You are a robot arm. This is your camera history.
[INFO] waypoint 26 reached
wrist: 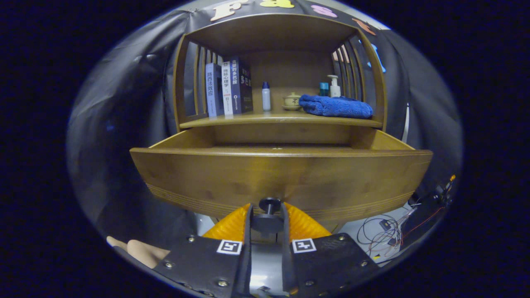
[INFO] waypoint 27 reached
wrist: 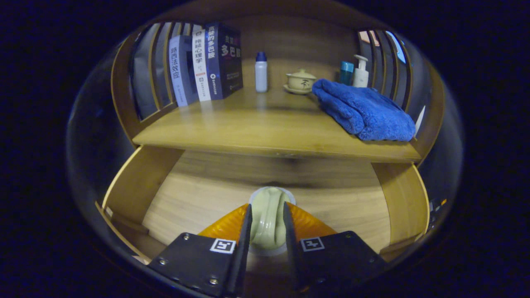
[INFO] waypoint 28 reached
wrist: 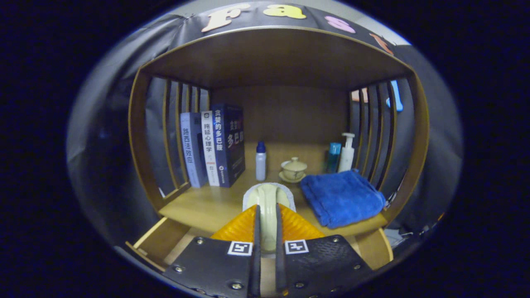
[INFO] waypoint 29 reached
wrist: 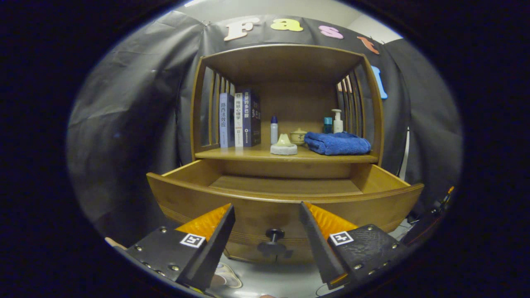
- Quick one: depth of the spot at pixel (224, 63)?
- About 375 millimeters.
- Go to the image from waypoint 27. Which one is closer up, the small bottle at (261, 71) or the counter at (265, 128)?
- Going with the counter.
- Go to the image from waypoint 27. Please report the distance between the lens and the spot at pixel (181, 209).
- Looks like 188 millimeters.
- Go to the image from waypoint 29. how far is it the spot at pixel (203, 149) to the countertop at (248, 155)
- That's roughly 168 millimeters.
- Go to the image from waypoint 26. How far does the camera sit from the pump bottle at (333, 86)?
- 432 millimeters, roughly.
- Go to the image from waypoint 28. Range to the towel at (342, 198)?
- It's roughly 227 millimeters from the lens.
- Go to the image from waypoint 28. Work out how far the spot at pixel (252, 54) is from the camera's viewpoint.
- 194 millimeters or so.
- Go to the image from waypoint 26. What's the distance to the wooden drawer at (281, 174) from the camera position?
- Its depth is about 127 millimeters.
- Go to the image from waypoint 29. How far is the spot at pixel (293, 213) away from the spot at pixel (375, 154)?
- About 325 millimeters apart.
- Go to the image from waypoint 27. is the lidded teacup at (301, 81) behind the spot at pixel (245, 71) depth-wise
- No
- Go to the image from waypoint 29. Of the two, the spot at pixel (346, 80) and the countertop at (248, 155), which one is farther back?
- The spot at pixel (346, 80) is further away.
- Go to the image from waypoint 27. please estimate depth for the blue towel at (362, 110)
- Around 133 millimeters.
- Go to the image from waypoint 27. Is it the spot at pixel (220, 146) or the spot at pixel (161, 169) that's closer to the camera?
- The nearer one is the spot at pixel (220, 146).
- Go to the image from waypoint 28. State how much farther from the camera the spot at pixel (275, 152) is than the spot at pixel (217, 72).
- The spot at pixel (275, 152) is farther by 225 millimeters.
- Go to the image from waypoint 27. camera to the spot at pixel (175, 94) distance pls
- 240 millimeters.
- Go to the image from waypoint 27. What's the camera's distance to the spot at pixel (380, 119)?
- About 126 millimeters.
